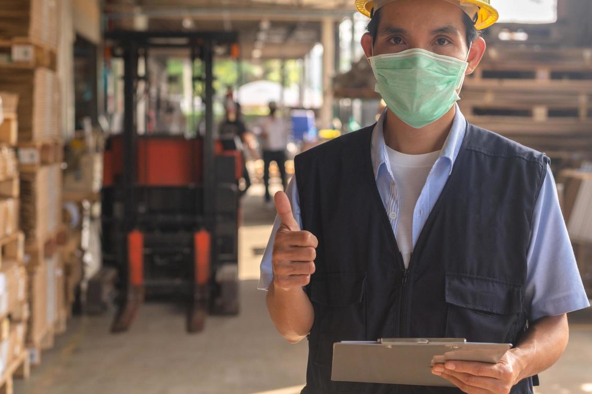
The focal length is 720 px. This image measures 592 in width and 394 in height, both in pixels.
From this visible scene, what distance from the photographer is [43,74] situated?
231 inches

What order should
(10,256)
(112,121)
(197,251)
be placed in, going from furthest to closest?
1. (112,121)
2. (197,251)
3. (10,256)

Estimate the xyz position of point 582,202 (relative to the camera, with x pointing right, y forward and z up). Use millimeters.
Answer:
(2971, 7582, -53)

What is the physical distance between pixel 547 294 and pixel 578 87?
22.9 feet

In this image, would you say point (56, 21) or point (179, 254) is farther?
point (179, 254)

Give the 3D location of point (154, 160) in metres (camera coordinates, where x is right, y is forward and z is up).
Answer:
(-1.60, 8.04, 0.42)

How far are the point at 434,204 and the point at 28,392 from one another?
176 inches

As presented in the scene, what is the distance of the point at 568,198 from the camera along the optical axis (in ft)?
25.8

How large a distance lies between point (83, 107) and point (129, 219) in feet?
23.6

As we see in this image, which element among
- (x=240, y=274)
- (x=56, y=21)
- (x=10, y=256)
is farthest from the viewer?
(x=240, y=274)

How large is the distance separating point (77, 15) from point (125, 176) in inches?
215

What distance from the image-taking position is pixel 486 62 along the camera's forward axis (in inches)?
315

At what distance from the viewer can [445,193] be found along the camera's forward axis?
186 cm

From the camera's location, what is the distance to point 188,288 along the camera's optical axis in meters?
7.95

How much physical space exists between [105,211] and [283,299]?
21.3 ft

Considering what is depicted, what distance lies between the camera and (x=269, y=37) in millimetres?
28447

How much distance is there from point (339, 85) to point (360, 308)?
9709mm

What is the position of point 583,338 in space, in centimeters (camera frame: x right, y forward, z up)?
(272, 692, -134)

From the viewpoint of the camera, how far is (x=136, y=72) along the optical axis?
8.01m

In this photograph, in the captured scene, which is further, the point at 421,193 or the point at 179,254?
the point at 179,254

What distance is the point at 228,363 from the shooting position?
6.21 m

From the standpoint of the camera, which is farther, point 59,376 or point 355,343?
point 59,376

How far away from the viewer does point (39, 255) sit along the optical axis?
5748 mm
